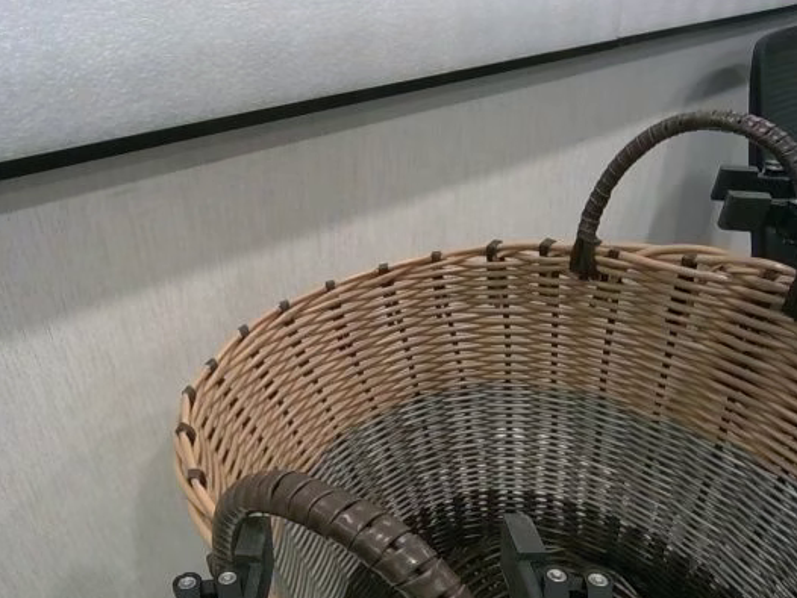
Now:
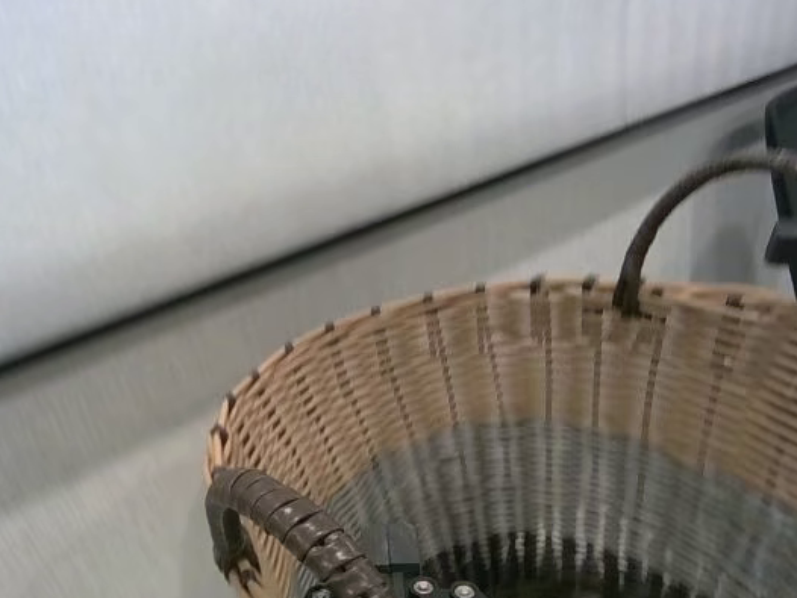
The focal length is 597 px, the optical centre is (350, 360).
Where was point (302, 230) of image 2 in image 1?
[261, 91]
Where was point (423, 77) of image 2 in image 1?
out of view
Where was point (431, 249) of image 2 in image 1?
[401, 141]
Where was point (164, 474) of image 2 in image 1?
[87, 354]
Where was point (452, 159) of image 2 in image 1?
[434, 39]
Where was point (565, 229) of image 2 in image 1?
[542, 145]
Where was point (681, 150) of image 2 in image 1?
[665, 80]
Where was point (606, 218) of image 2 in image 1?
[584, 141]
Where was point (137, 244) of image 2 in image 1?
[62, 70]
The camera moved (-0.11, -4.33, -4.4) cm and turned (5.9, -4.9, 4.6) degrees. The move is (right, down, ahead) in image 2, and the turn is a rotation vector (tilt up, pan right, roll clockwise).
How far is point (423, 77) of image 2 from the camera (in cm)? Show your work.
Match in image 1: out of view, so can't triangulate
Depth by eye ≈ 58.7 cm
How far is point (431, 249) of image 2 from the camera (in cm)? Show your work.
Match in image 1: (401, 141)
Lens distortion: small
With the camera's turn undone = (401, 141) rotated by (-5.9, 4.9, -4.6) degrees = (435, 201)
Parallax in y = 201 - 249 = -48 px
Pixels from centre = 201 - 360 = -159 px
Depth = (focal length · move down - pixels from centre · move ahead) / parallax = (597 · (-4.33) - (-159) · (-4.4)) / (-48) = (-2585.01 - 699.6) / (-48) = -3284.61 / (-48) = 68.4 cm
